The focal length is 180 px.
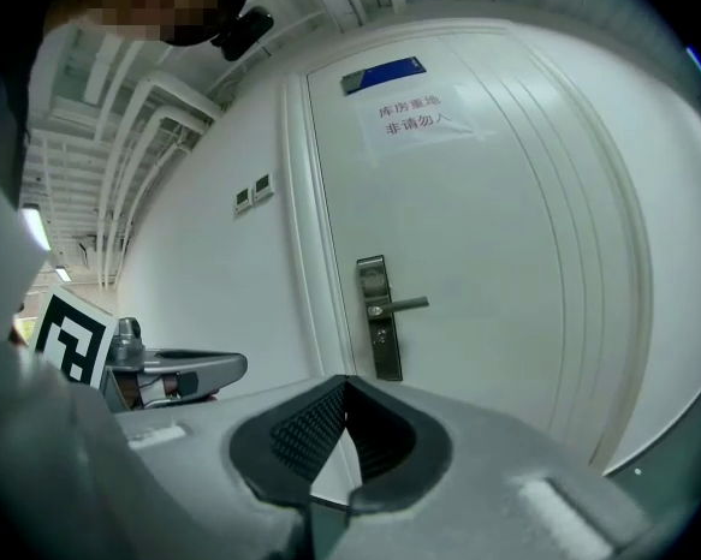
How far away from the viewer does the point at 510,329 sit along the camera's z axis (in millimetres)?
335

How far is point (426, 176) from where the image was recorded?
39.7 cm

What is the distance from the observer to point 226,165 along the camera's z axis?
653 millimetres

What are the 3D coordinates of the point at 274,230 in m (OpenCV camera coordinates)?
(-0.242, -0.161, 0.549)

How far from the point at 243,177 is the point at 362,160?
1.600ft

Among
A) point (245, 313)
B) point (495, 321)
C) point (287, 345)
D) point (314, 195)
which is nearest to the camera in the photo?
point (495, 321)

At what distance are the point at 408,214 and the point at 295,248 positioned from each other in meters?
0.32

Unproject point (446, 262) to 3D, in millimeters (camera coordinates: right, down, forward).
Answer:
(220, -41, 388)

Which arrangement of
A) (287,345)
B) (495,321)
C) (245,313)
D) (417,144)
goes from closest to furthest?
(495,321) → (417,144) → (287,345) → (245,313)

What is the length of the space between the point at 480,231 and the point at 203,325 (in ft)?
3.66

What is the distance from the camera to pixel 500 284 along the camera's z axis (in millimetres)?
345

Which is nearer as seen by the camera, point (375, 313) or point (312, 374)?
point (375, 313)

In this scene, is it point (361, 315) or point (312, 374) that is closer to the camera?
point (361, 315)

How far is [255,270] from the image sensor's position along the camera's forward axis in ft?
1.91

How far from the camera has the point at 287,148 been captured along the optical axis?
510mm

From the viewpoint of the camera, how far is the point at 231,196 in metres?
0.63

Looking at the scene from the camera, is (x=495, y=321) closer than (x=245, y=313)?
Yes

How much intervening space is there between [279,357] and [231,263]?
400 mm

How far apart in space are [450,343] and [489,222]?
11.59 inches

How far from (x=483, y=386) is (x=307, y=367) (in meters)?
0.49

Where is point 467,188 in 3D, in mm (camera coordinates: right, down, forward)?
(276, -219, 365)

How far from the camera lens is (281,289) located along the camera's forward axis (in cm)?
54.3

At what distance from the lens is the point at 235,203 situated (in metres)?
0.62
